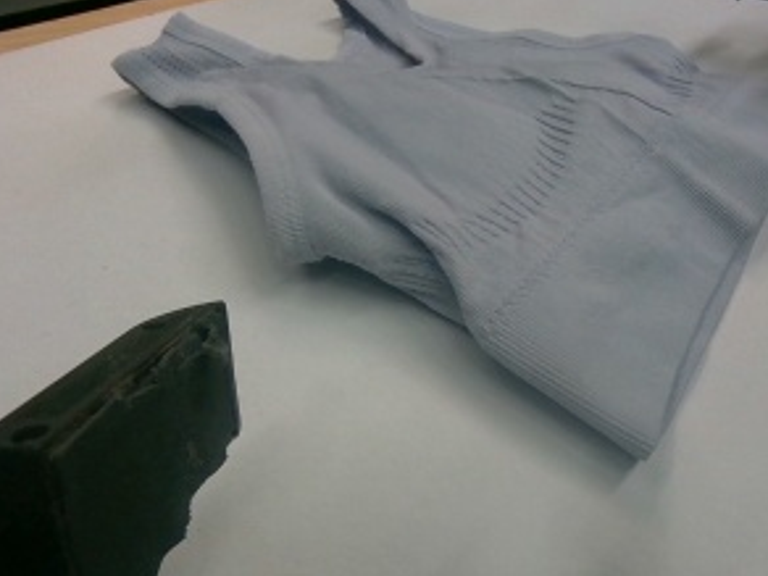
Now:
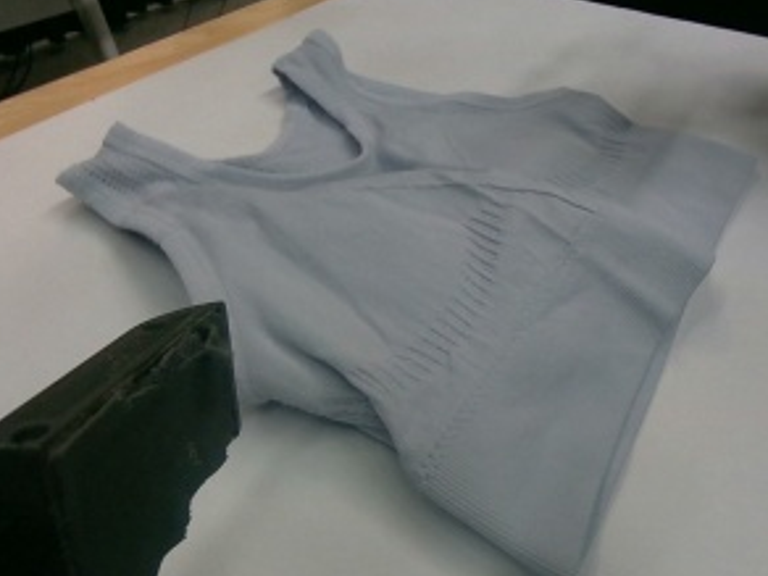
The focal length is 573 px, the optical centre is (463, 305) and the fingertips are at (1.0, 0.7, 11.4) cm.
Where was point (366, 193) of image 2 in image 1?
[433, 81]
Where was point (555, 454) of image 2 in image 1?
[630, 333]
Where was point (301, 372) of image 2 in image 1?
[360, 223]
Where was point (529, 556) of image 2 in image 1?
[604, 421]
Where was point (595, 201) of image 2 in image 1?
[673, 107]
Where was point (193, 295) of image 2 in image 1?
[251, 148]
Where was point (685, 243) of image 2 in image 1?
[767, 156]
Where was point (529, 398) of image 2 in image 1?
[603, 275]
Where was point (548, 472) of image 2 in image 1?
[622, 347]
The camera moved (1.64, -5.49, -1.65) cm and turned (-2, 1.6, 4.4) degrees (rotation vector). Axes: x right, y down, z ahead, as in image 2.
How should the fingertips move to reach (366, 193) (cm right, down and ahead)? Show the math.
In image 1: (433, 81)
Lens distortion: small
Corrected for the turn = (433, 81) rotated by (2, -1.6, -4.4) degrees = (398, 61)
Shift in y = 61 - 193 = -132 px
Pixels from centre = 61 - 305 = -244 px
Depth = (focal length * move down - pixels from centre * move ahead) / shift = (573 * (-5.49) - (-244) * (-1.65)) / (-132) = (-3145.77 - 402.6) / (-132) = -3548.37 / (-132) = 26.9 cm
Right of the camera = (x - centre x) * depth / focal length = (366 - 463) * 26.9 / 573 = -4.6 cm
Down from the camera = (y - centre y) * depth / focal length = (193 - 305) * 26.9 / 573 = -5.3 cm
From the fingertips = (right, down, depth) - fingertips = (-4.6, -5.3, 26.9) - (1.0, 0.7, 11.4) = (-5.6, -6.0, 15.5) cm
Would the fingertips close on that exact spot? no
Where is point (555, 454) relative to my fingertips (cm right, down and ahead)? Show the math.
In image 1: (630, 333)
Lens distortion: small
Corrected for the turn = (630, 333) rotated by (2, -1.6, -4.4) degrees = (614, 301)
Shift in y = 301 - 454 = -153 px
Pixels from centre = 301 - 305 = -4 px
Depth = (focal length * move down - pixels from centre * move ahead) / shift = (573 * (-5.49) - (-4) * (-1.65)) / (-153) = (-3145.77 - 6.6) / (-153) = -3152.37 / (-153) = 20.6 cm
Right of the camera = (x - centre x) * depth / focal length = (555 - 463) * 20.6 / 573 = 3.3 cm
Down from the camera = (y - centre y) * depth / focal length = (454 - 305) * 20.6 / 573 = 5.4 cm
From the fingertips = (right, down, depth) - fingertips = (3.3, 5.4, 20.6) - (1.0, 0.7, 11.4) = (2.3, 4.7, 9.2) cm
Would the fingertips close on that exact spot? no
